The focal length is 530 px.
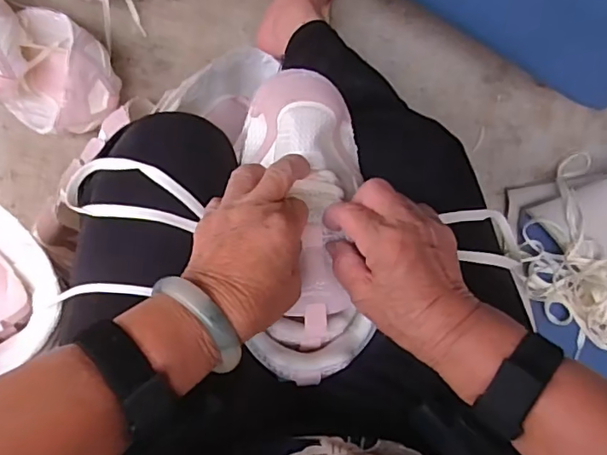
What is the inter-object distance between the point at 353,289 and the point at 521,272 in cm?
54.2

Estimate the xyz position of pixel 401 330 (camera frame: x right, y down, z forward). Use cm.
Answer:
(5.9, 6.2, 32.0)

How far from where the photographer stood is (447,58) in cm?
82.5

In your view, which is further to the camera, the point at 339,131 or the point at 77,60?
the point at 77,60

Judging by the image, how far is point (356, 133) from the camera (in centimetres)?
45.6

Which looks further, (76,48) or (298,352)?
(76,48)

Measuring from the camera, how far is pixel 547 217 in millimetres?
774

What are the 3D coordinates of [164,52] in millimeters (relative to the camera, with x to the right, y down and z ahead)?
(-209, -264, 799)

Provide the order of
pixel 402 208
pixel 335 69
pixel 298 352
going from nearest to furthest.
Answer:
1. pixel 402 208
2. pixel 298 352
3. pixel 335 69

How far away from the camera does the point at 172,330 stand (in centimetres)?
27.7

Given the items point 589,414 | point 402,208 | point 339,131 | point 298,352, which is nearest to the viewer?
point 589,414

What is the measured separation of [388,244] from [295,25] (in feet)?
1.528

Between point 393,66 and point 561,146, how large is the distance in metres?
0.302

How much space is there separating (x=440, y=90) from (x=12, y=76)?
59.3 cm

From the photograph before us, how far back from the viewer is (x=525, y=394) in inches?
10.89

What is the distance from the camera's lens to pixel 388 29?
82.2cm

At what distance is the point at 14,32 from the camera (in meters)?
0.665

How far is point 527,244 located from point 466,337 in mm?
545

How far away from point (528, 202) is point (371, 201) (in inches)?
21.09

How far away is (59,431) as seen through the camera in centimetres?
23.0

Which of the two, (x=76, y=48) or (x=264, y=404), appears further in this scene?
(x=76, y=48)

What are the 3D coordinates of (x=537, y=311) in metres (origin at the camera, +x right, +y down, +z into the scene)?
(0.348, 0.125, 0.789)

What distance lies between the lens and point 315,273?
14.94 inches
